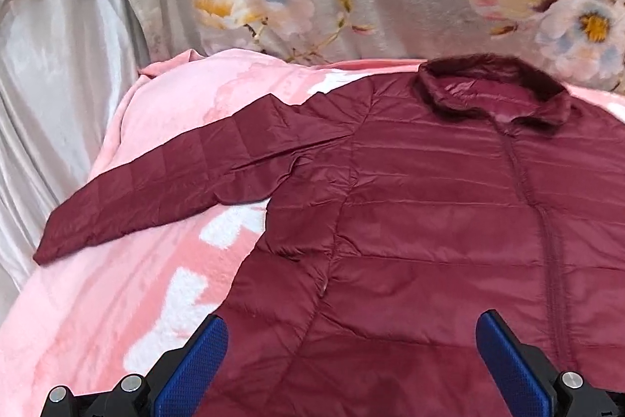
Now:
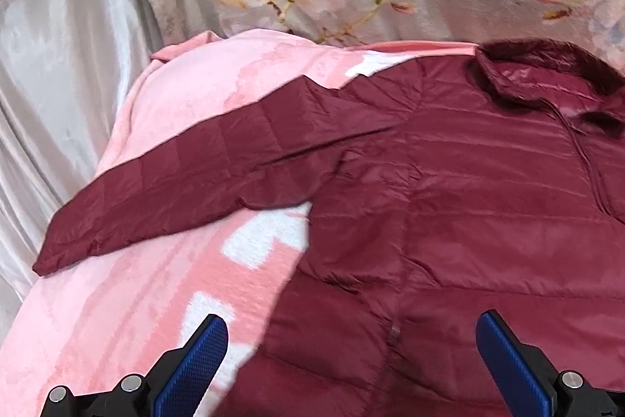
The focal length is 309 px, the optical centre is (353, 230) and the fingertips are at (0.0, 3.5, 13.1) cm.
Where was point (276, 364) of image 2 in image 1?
[235, 312]
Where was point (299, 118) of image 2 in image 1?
[265, 130]
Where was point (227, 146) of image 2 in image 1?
[205, 153]
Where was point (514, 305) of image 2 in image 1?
[420, 269]
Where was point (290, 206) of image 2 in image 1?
[254, 201]
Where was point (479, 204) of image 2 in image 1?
[401, 195]
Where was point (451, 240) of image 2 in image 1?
[372, 221]
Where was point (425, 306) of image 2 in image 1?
[347, 268]
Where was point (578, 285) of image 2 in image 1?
[479, 254]
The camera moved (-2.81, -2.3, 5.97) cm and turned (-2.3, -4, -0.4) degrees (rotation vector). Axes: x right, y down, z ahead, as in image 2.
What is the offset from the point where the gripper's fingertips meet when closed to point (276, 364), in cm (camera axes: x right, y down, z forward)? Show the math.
Match in image 1: (235, 312)
Lens distortion: noticeable, but triangulation still works here
With the camera's turn undone = (235, 312) rotated by (2.3, 4, 0.4) degrees = (260, 296)
Parallax in y = 296 - 364 = -68 px
Pixels from centre = 296 - 230 = 66 px
Depth = (focal length * move down - pixels from centre * move ahead) / parallax = (309 * (-2.3) - 66 * 5.97) / (-68) = (-710.7 - 394.02) / (-68) = -1104.72 / (-68) = 16.2 cm
Right of the camera ~ -4.5 cm
Down from the camera ~ 7.7 cm
From the fingertips = (right, down, depth) - fingertips = (-4.5, 7.7, 16.2) - (0.0, 3.5, 13.1) = (-4.5, 4.2, 3.1) cm
Between the fingers? no
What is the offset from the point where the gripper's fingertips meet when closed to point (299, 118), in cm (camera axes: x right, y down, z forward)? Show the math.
Match in image 1: (265, 130)
Lens distortion: too large to triangulate
Depth ~ 31.0 cm
Right of the camera ~ -5.8 cm
Down from the camera ~ -11.9 cm
From the fingertips = (right, down, depth) - fingertips = (-5.8, -11.9, 31.0) - (0.0, 3.5, 13.1) = (-5.8, -15.4, 17.9) cm
Between the fingers? no
